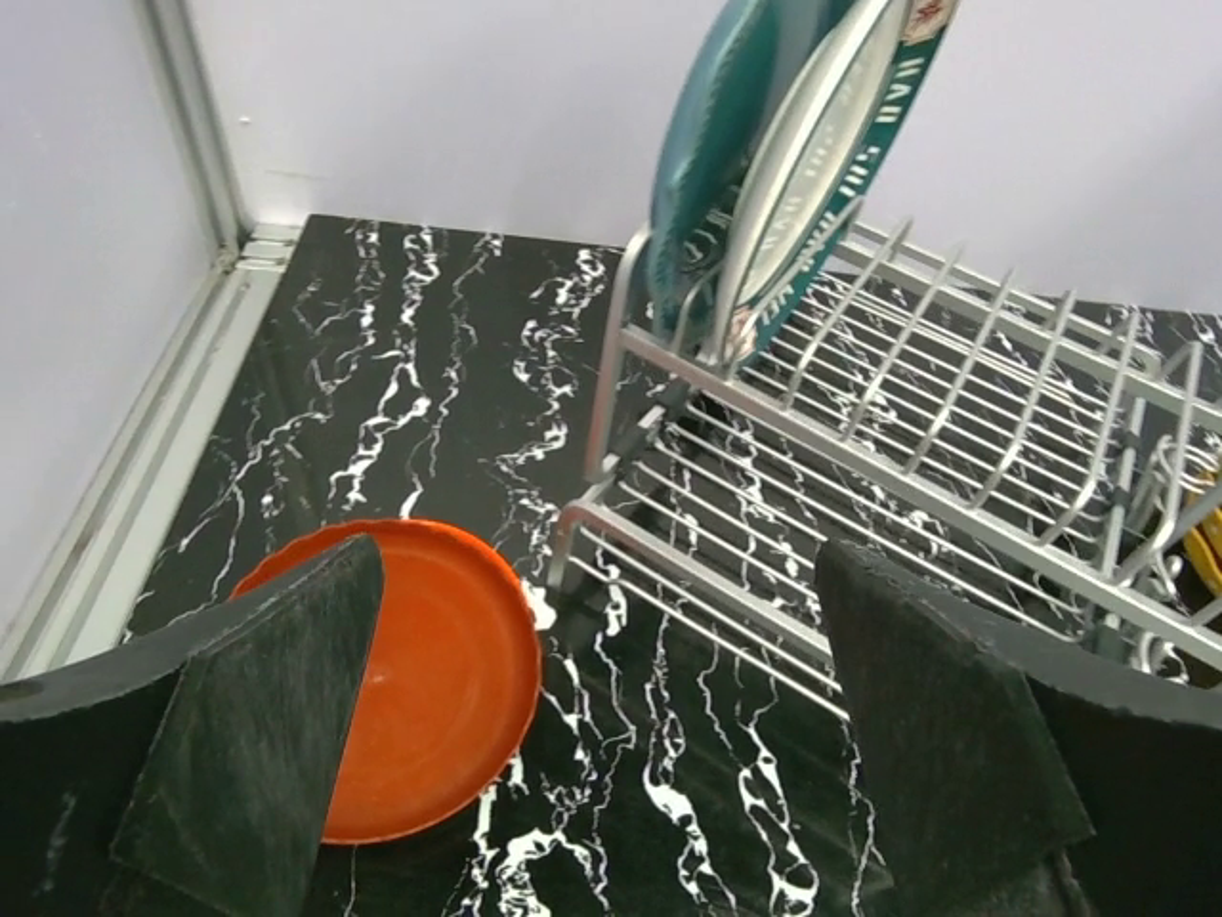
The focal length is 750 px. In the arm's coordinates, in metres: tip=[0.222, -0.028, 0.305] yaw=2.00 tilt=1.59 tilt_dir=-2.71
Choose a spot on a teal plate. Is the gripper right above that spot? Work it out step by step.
Teal plate: at (757, 46)
Where the gripper would land: (530, 892)
Offset right in the image ≈ 0.048 m
Offset up in the image ≈ 0.203 m
Image right, in the arm's axes = (cos(yaw), sin(yaw)) = (cos(2.00), sin(2.00)) = (-0.416, 0.909)
Image up, in the arm's axes = (-sin(yaw), cos(yaw)) = (-0.909, -0.416)
Move = offset right · image right + offset up · image up = 0.048 · (-0.416, 0.909) + 0.203 · (-0.909, -0.416) = (-0.204, -0.041) m
New position = tip + move = (0.222, -0.028) + (-0.204, -0.041) = (0.018, -0.069) m
Distance to move = √((-0.204)² + (-0.041)²) = 0.208 m
Lined up (within 0.02 m)? 0.208 ≥ 0.02, so no
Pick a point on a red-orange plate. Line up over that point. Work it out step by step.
Red-orange plate: at (447, 702)
Where the gripper would land: (530, 892)
Offset right in the image ≈ -0.055 m
Offset up in the image ≈ 0.090 m
Image right, in the arm's axes = (cos(yaw), sin(yaw)) = (cos(2.00), sin(2.00)) = (-0.416, 0.909)
Image up, in the arm's axes = (-sin(yaw), cos(yaw)) = (-0.909, -0.416)
Move = offset right · image right + offset up · image up = -0.055 · (-0.416, 0.909) + 0.090 · (-0.909, -0.416) = (-0.059, -0.087) m
New position = tip + move = (0.222, -0.028) + (-0.059, -0.087) = (0.163, -0.115) m
Distance to move = √((-0.059)² + (-0.087)²) = 0.105 m
Already lined up (within 0.02 m)? 0.105 ≥ 0.02, so no
